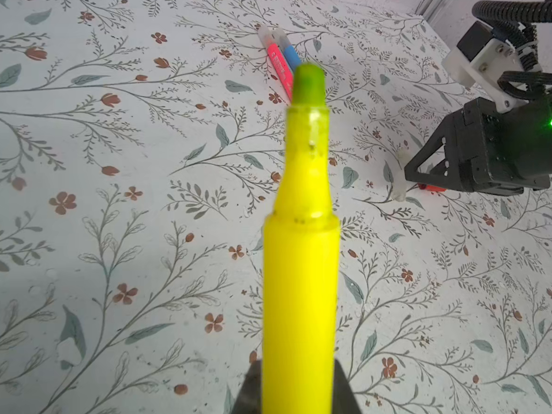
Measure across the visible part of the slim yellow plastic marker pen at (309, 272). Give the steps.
Real size: about 1.4 cm
Endpoints: (263, 272), (337, 273)
Size in pixels = sqrt((337 - 263)^2 + (273 - 272)^2) = 74 px
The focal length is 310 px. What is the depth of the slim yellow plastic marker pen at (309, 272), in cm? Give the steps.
Depth = focal length * real size / size in pixels = 310 * 1.4 / 74 = 5.9 cm
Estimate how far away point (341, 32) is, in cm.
53.1
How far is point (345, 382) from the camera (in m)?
0.07
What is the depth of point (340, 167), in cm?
36.1
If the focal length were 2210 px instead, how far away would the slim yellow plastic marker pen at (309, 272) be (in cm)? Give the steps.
Depth = focal length * real size / size in pixels = 2210 * 1.4 / 74 = 41.8 cm
